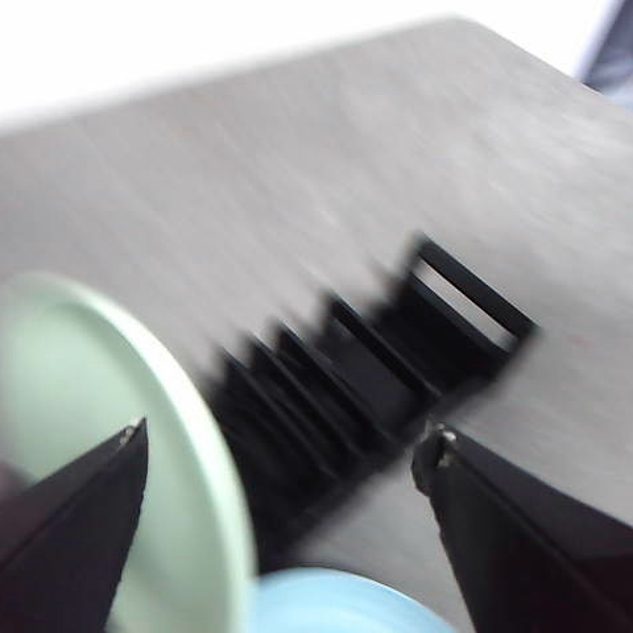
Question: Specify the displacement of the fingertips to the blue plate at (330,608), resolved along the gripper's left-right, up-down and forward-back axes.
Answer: right 2.7 cm; down 22.9 cm; forward 17.2 cm

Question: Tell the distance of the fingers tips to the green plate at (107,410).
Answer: 20.9 cm

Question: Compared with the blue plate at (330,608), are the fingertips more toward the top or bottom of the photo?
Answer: top

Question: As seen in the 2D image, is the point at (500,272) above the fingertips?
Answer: yes

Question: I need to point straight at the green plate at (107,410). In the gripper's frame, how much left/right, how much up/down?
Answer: left 9.5 cm; down 8.6 cm

